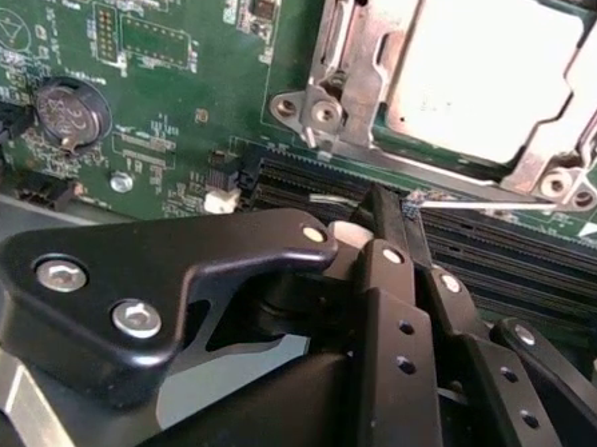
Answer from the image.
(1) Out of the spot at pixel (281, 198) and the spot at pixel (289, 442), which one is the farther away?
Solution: Looks like the spot at pixel (281, 198).
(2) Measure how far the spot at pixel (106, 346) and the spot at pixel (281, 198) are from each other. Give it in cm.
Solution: 11.2 cm
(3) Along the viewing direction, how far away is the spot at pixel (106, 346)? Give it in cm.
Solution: Approximately 6.8 cm.
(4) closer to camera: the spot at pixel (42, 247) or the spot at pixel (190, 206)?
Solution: The spot at pixel (42, 247) sits closer.
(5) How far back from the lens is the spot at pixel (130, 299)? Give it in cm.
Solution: Roughly 7.6 cm from the viewpoint.
